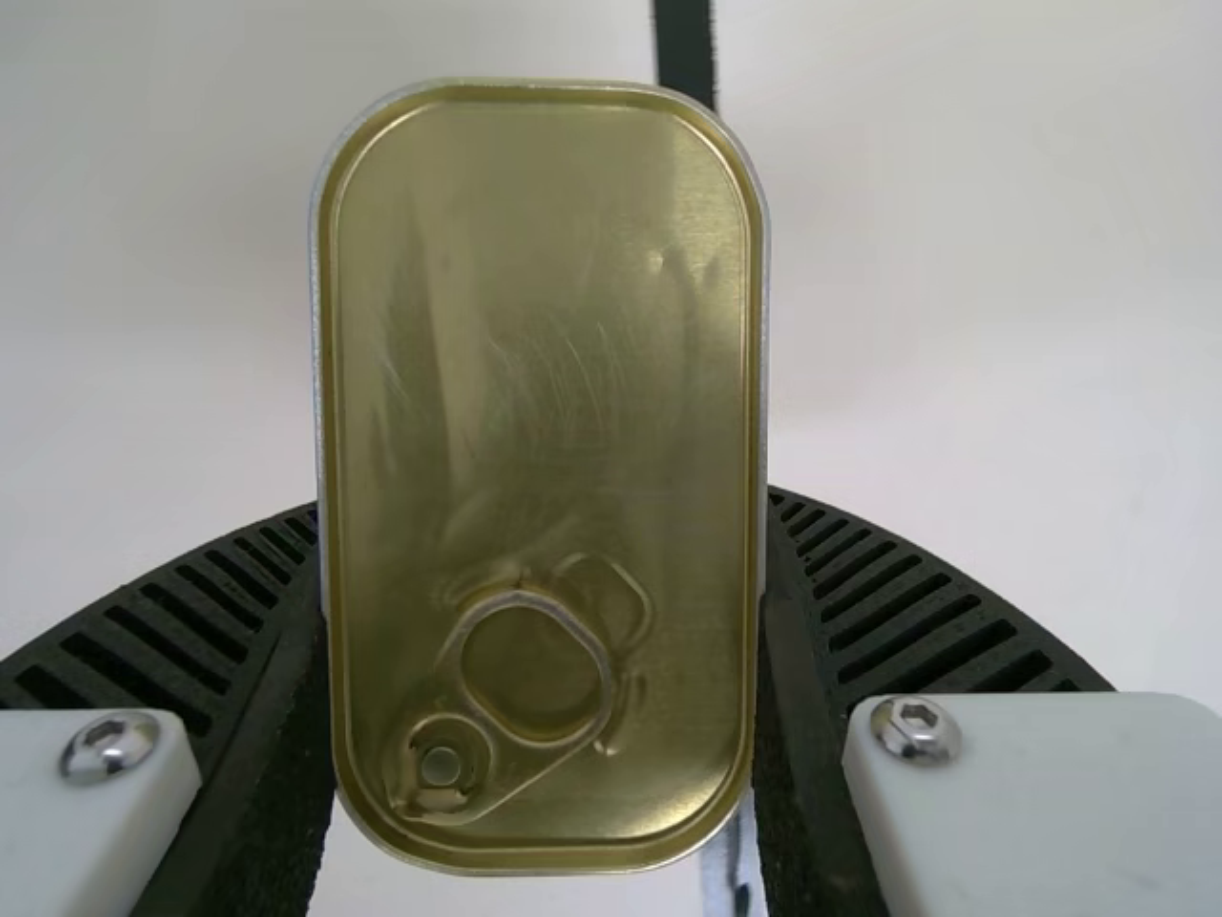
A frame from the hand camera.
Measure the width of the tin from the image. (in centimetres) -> 5.3 centimetres
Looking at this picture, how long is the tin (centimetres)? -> 9.4 centimetres
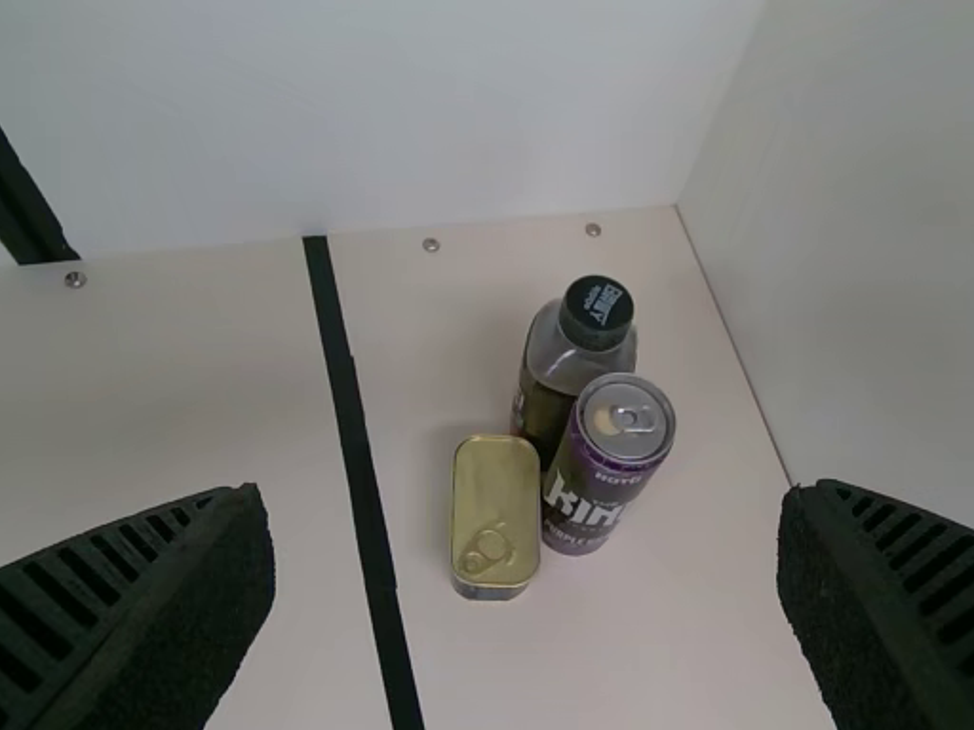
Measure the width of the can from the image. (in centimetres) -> 5.1 centimetres
